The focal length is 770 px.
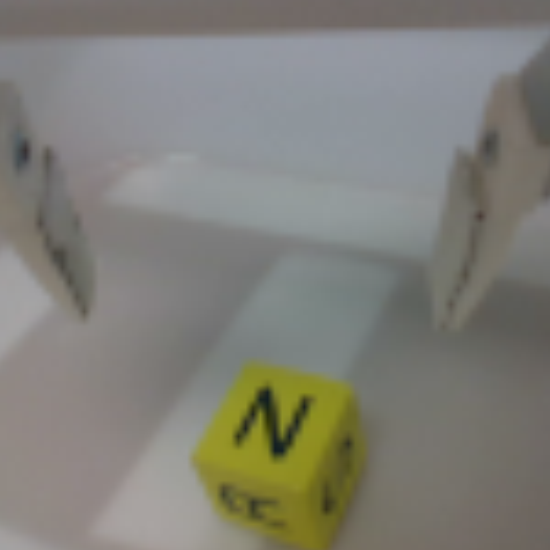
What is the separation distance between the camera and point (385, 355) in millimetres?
255

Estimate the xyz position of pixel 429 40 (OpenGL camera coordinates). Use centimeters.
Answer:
(5.8, 8.9, -29.3)

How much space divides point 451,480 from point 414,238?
112 mm

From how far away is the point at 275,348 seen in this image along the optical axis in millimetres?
264

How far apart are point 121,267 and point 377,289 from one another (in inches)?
4.08

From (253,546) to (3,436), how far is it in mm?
93

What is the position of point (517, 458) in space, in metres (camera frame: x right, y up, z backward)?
(0.068, -0.052, -0.218)

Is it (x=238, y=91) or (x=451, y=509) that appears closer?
(x=451, y=509)

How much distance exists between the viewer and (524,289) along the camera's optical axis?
0.886 ft

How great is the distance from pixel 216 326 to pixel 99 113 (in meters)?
0.148

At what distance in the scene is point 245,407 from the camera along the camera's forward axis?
20.5 centimetres

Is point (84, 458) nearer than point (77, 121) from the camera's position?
Yes

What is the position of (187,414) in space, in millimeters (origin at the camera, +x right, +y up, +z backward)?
(-28, -45, -246)

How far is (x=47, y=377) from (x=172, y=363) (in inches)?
1.71

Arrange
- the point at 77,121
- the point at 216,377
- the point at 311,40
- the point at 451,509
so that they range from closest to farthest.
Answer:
the point at 451,509 → the point at 216,377 → the point at 311,40 → the point at 77,121

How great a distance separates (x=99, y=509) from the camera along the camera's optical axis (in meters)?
0.223

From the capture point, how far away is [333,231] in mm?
313

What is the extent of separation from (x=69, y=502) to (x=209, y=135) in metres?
0.189

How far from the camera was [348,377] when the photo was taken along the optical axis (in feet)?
0.819

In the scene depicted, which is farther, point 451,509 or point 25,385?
point 25,385

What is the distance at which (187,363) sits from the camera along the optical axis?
264mm

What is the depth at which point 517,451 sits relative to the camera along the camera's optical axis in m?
0.220

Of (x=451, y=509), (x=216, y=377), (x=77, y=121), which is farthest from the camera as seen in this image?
(x=77, y=121)
